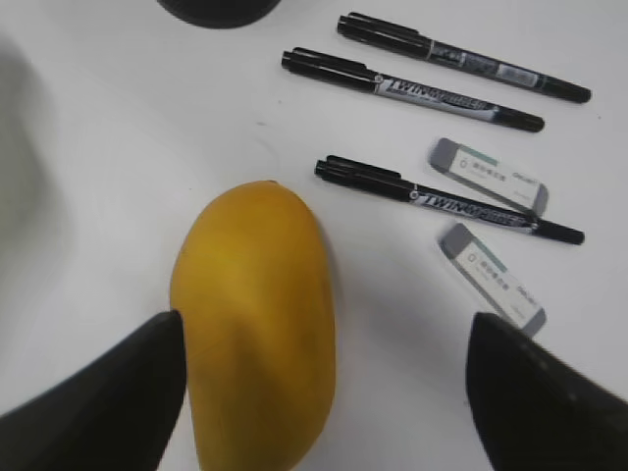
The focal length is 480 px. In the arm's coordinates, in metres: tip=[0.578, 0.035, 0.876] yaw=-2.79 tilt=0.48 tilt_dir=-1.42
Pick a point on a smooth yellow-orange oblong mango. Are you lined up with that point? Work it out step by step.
Smooth yellow-orange oblong mango: pixel (251, 287)
Spot straight below the gripper: (305, 321)
Error right in the image ≈ -0.019 m
Error up in the image ≈ 0.012 m
Image right, in the arm's axes = (cos(yaw), sin(yaw)) = (cos(-2.79), sin(-2.79)) = (-0.939, -0.344)
Image up, in the arm's axes = (-sin(yaw), cos(yaw)) = (0.344, -0.939)
Move = error right × image right + error up × image up = -0.019 × (-0.939, -0.344) + 0.012 × (0.344, -0.939) = (0.022, -0.005) m
Goal = tip + move = (0.578, 0.035) + (0.022, -0.005) = (0.600, 0.030) m
Distance to move = √(0.022² + (-0.005)²) = 0.023 m
Lined up (within 0.02 m)? 0.023 ≥ 0.02, so no
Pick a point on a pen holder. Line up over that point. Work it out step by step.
Pen holder: pixel (208, 14)
Spot straight below the gripper: (305, 321)
Error right in the image ≈ -0.044 m
Error up in the image ≈ 0.140 m
Image right, in the arm's axes = (cos(yaw), sin(yaw)) = (cos(-2.79), sin(-2.79)) = (-0.939, -0.344)
Image up, in the arm's axes = (-sin(yaw), cos(yaw)) = (0.344, -0.939)
Move = error right × image right + error up × image up = -0.044 × (-0.939, -0.344) + 0.140 × (0.344, -0.939) = (0.089, -0.116) m
Goal = tip + move = (0.578, 0.035) + (0.089, -0.116) = (0.667, -0.081) m
Distance to move = √(0.089² + (-0.116)²) = 0.146 m
Already lined up (within 0.02 m)? 0.146 ≥ 0.02, so no
